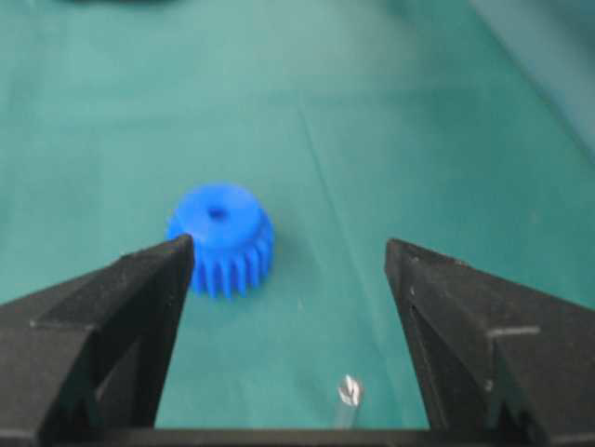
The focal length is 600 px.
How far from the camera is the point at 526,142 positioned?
48.8 centimetres

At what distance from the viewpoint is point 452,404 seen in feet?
0.392

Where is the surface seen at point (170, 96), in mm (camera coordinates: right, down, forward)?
(-104, -115, 512)

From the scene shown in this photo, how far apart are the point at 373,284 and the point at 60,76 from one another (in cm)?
33.6

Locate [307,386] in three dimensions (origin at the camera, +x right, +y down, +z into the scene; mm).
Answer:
(7, 83, 328)

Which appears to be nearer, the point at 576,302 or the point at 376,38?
the point at 576,302

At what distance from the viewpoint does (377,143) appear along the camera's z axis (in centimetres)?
48.0

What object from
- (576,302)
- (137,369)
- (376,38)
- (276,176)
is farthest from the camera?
(376,38)

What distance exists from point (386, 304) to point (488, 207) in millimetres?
122

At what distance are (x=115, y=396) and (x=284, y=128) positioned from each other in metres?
0.390

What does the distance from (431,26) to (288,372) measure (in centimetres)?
42.4

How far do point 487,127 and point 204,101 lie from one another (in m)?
0.236

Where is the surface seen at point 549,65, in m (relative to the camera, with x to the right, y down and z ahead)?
(0.228, -0.148, 0.537)

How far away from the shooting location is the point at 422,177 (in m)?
0.452

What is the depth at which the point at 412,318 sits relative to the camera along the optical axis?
0.138m

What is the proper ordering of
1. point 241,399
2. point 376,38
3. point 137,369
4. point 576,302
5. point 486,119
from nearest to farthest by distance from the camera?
point 137,369 → point 241,399 → point 576,302 → point 486,119 → point 376,38

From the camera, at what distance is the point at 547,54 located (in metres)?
0.544

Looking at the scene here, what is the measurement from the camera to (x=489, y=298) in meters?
0.107

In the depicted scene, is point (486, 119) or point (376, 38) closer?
point (486, 119)

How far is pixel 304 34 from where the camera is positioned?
0.590 metres

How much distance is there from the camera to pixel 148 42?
0.568 meters

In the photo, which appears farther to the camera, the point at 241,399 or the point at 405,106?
the point at 405,106

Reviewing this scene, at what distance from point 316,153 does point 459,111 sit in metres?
0.138
